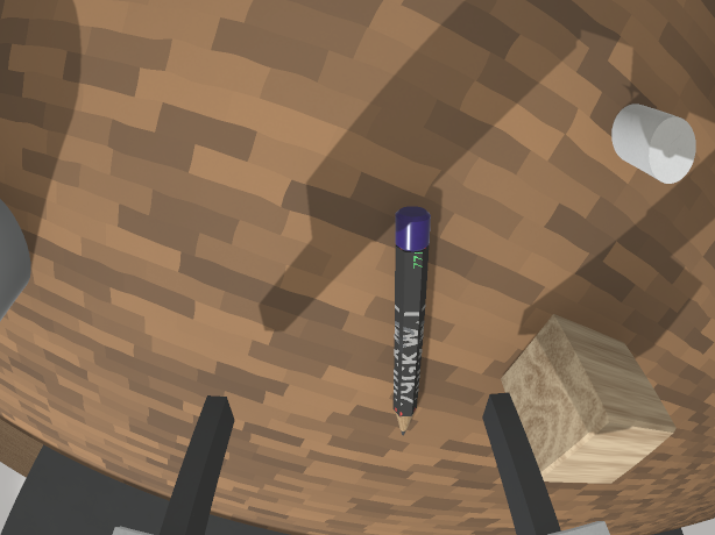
gripper axis vs the pencil: inside 1.5 cm?
No

In this picture, the cap is left of the gripper or right?
Right

Shift needed to aim at the surface at (146, 44), excluding any forward motion?
Left by 5.5 cm, up by 10.8 cm

Which one is closer to the fingertips here, the surface at (366, 359) or the block near (585, 404)?
The surface at (366, 359)

Is the surface at (377, 80) within 5 cm of the gripper's line of approach?
No

To have my jaws aim straight at the cap, which way in my camera view: up or down?
Up

